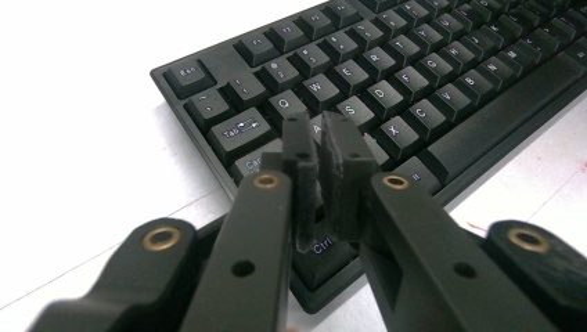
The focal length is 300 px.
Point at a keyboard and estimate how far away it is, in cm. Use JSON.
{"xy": [447, 74], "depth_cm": 15.1}
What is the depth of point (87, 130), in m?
0.142
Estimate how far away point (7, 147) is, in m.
0.135
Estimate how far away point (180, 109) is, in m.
0.132
